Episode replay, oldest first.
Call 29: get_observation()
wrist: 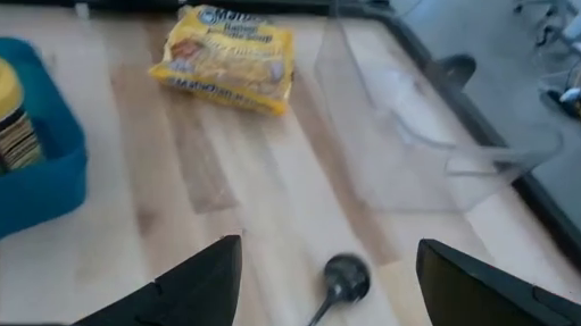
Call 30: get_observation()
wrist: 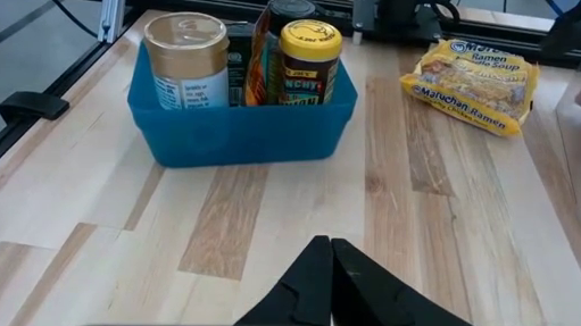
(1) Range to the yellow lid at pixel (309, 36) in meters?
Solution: 0.281 m
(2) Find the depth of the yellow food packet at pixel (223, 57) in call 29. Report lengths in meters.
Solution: 0.359 m
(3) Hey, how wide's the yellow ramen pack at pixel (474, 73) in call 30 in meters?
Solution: 0.129 m
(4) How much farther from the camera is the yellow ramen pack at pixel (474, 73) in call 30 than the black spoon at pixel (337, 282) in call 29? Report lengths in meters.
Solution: 0.117 m
